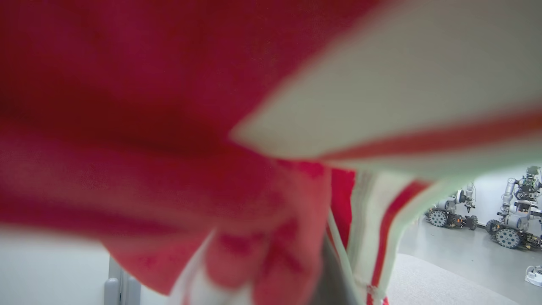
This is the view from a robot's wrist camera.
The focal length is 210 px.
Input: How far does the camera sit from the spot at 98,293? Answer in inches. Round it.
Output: Approximately 25 in.
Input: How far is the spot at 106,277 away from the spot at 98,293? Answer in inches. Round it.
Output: Approximately 2 in.
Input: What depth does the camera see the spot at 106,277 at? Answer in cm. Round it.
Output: Approximately 66 cm.
